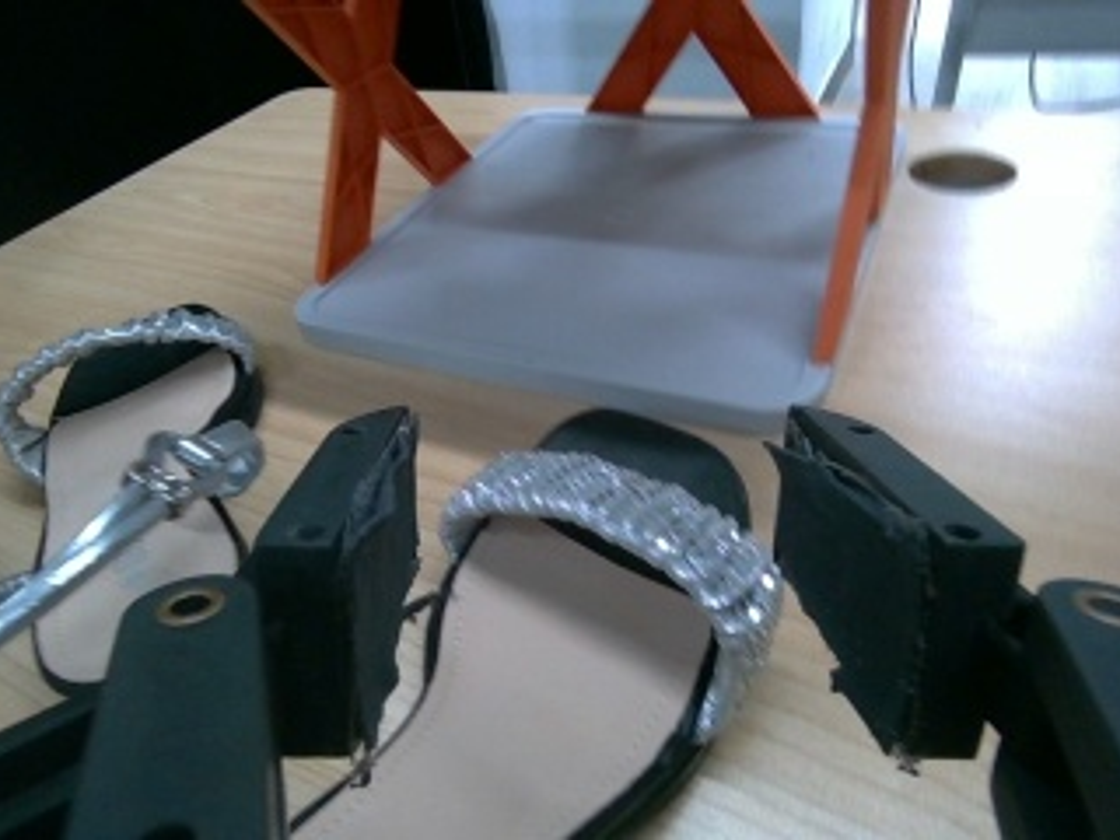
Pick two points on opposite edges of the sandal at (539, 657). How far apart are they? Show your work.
Actual span: about 8.2 cm
Edge pixels: (435, 606), (708, 740)
Apparent span = sqrt((708 - 435)^2 + (740 - 606)^2) = 304 px
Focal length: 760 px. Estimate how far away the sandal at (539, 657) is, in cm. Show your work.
Depth = focal length * actual span / apparent span = 760 * 8.2 / 304 = 20.5 cm
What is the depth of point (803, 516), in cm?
9.6
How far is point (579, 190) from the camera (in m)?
0.414
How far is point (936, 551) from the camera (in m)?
0.071
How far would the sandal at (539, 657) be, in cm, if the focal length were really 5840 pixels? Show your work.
Depth = focal length * actual span / apparent span = 5840 * 8.2 / 304 = 157.5 cm
